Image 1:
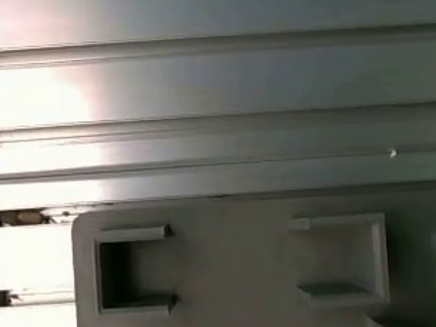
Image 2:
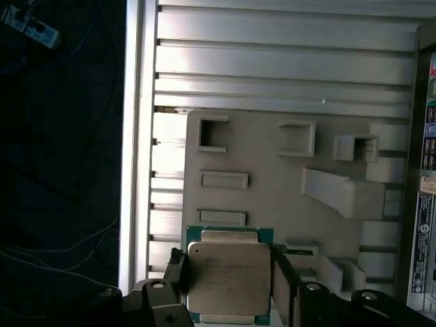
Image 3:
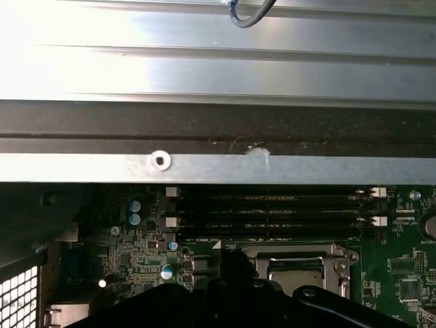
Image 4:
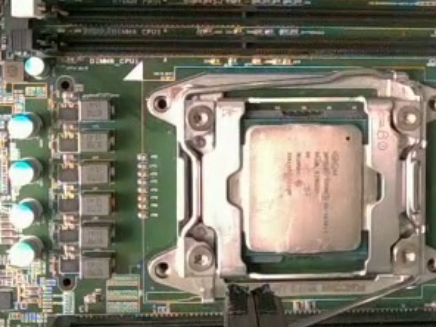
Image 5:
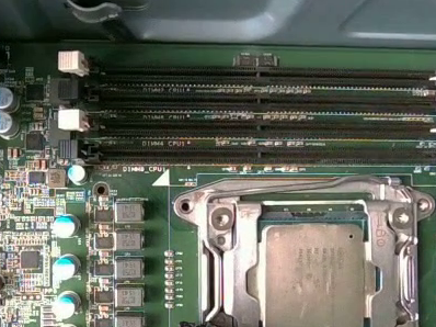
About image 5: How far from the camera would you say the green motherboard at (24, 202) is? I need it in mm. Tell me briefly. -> About 158 millimeters from the camera.
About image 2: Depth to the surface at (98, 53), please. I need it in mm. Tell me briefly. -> Maybe 1165 millimeters.
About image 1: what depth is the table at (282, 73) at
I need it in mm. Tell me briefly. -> I'd say 290 millimeters.
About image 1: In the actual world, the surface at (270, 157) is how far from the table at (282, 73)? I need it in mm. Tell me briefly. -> Roughly 43 millimeters in a straight line.
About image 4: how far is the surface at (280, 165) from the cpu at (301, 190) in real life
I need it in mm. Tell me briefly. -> About 11 millimeters, straight-line.
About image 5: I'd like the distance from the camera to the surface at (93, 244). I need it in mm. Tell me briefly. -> 160 millimeters or so.
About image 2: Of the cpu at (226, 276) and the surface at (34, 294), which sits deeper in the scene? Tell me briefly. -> Farther: the surface at (34, 294)
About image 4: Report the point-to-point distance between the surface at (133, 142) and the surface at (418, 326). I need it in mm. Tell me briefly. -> Roughly 117 millimeters.
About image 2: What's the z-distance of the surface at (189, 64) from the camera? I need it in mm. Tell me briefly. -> 356 millimeters from the camera.
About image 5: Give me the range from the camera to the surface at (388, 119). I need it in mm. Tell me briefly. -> The depth is 180 millimeters.
